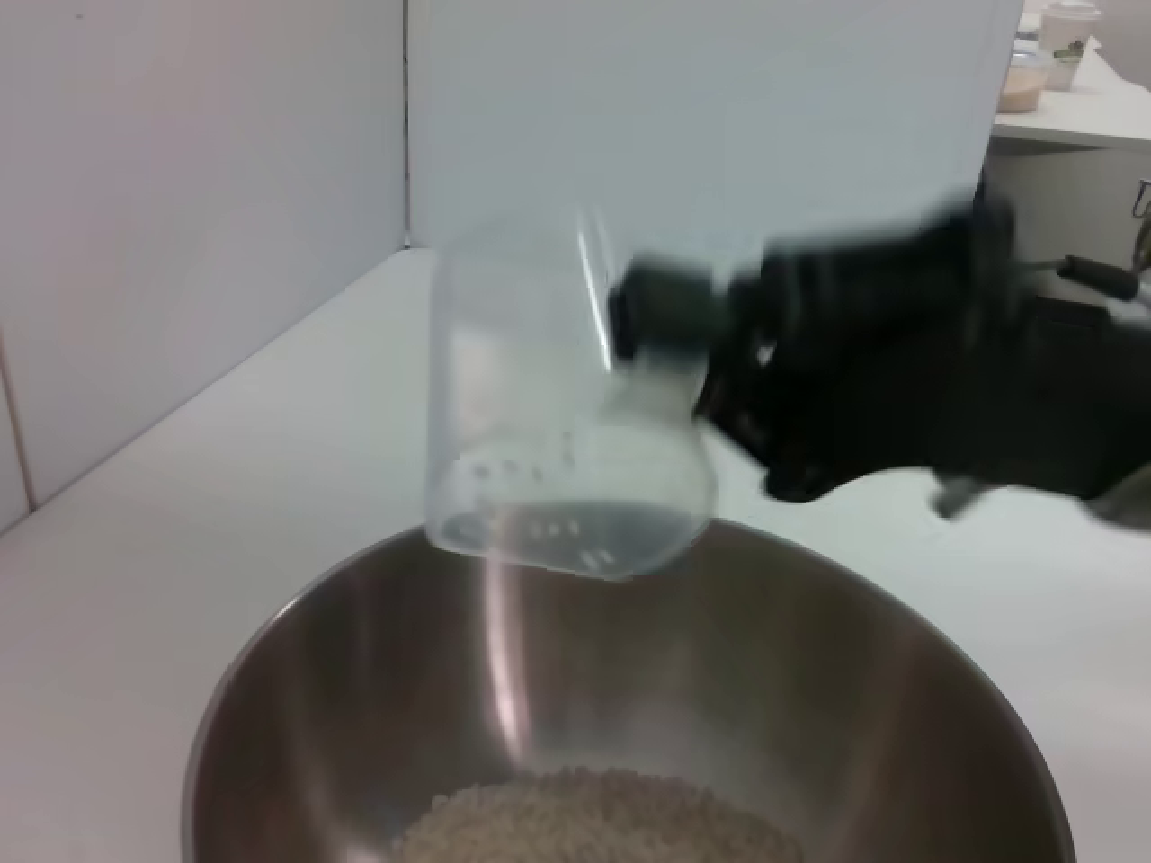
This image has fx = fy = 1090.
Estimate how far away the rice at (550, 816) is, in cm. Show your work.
True size ~ 11.0 cm
Endpoints: (423, 816), (756, 816)
Size in pixels = 756 - 423 = 333 px
Distance = focal length * true size / size in pixels = 1090 * 11.0 / 333 = 36.0 cm
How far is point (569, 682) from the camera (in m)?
0.385
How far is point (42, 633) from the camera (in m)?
0.438
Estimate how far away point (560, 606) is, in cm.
38.1
